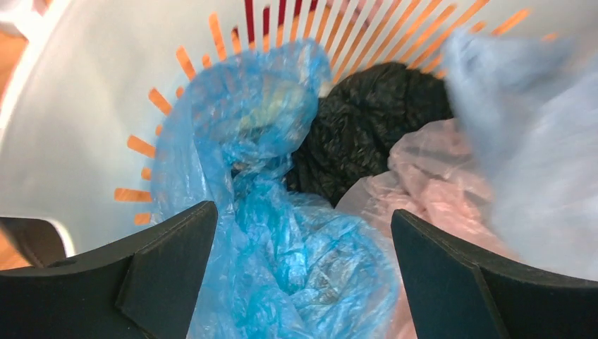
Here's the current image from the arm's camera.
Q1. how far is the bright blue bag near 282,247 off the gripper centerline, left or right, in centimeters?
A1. left by 1.7 centimeters

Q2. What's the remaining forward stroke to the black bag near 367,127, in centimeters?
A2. approximately 17.1 centimeters

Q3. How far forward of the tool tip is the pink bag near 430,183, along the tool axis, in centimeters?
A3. approximately 9.7 centimeters

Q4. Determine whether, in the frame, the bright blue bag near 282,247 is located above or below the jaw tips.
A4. below

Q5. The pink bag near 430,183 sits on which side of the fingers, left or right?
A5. right

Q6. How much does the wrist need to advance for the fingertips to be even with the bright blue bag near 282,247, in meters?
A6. approximately 0.028 meters

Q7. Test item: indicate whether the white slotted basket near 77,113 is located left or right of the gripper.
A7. left

